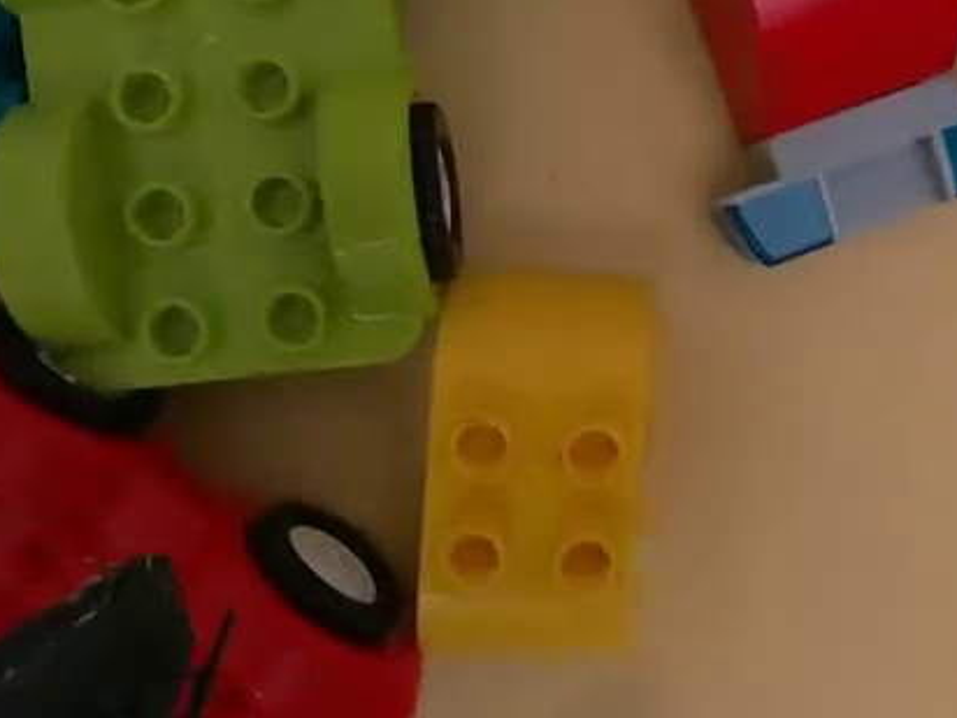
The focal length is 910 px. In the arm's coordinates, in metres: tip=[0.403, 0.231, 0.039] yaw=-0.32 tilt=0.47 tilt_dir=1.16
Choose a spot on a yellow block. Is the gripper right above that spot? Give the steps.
Yellow block: at (535, 468)
Where the gripper would land: (593, 517)
Offset right in the picture ≈ -0.009 m
Offset up in the picture ≈ 0.007 m
Picture right, in the arm's axes = (cos(yaw), sin(yaw)) = (cos(-0.32), sin(-0.32)) = (0.949, -0.315)
Picture up, in the arm's axes = (-sin(yaw), cos(yaw)) = (0.315, 0.949)
Move = offset right × picture right + offset up × picture up = -0.009 × (0.949, -0.315) + 0.007 × (0.315, 0.949) = (-0.006, 0.009) m
New position = tip + move = (0.403, 0.231) + (-0.006, 0.009) = (0.397, 0.240) m
Distance to move = √((-0.006)² + 0.009²) = 0.011 m
Lined up (within 0.02 m)? 0.011 < 0.02, so yes
